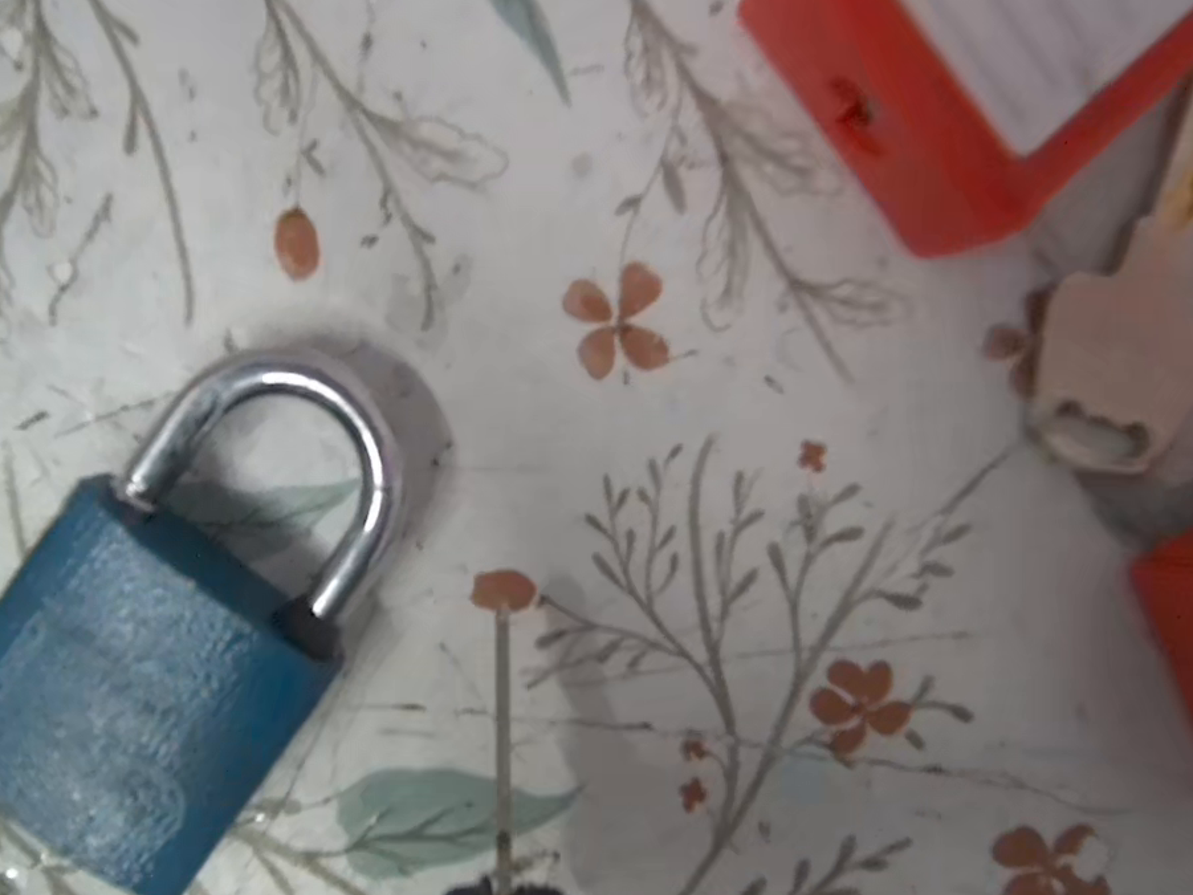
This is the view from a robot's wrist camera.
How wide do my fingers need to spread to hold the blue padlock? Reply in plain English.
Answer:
0.04m wide.
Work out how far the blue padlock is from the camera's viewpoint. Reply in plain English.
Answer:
0.10m or so.
